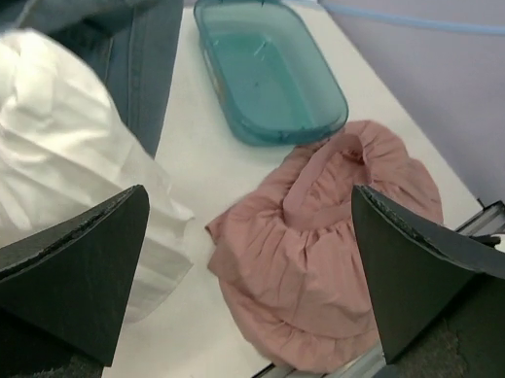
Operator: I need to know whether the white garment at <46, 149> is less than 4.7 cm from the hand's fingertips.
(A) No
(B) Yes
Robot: (A)
